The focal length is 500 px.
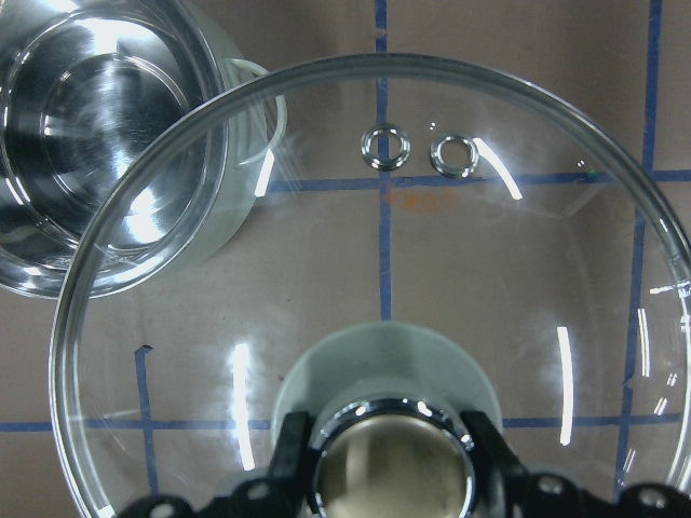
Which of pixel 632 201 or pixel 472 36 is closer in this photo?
pixel 632 201

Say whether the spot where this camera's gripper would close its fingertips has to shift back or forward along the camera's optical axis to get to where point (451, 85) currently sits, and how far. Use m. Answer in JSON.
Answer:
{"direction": "forward", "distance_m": 0.022}

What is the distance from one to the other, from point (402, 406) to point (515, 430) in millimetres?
416

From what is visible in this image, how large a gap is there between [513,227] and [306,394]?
0.35 meters

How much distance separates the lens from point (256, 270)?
1.571 feet

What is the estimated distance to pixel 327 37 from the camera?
1.448 feet

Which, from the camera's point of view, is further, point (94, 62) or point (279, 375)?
point (279, 375)

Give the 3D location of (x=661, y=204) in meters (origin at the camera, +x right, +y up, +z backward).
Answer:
(0.111, 0.019, -0.177)

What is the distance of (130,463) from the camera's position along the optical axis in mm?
517

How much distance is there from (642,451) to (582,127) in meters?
0.43

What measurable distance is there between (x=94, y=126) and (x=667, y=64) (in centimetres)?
49.8

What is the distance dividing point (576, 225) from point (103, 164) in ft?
1.37

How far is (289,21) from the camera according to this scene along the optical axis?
0.44 m

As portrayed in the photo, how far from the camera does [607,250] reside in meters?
0.45

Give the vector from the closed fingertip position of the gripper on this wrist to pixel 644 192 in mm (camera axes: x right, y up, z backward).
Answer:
(94, 81, -18)

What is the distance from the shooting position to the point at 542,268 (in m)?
0.46

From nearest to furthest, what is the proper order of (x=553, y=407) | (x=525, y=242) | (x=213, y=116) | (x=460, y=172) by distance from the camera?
(x=213, y=116) → (x=460, y=172) → (x=525, y=242) → (x=553, y=407)

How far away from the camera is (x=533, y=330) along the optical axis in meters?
0.47

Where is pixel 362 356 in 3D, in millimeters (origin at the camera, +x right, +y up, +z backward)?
(4, -29, -147)

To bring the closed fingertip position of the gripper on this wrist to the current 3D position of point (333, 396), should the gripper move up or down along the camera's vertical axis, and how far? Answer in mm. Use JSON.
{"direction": "up", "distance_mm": 18}

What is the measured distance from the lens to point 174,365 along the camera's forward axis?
1.635ft

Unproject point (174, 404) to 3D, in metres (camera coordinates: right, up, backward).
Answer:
(-0.174, -0.146, -0.505)

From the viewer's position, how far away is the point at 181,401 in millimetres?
504

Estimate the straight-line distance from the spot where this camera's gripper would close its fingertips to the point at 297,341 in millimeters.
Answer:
333

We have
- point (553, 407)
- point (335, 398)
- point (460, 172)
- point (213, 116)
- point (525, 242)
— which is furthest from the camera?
point (553, 407)

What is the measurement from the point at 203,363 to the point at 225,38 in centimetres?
29.9

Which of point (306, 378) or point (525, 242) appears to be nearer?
point (306, 378)
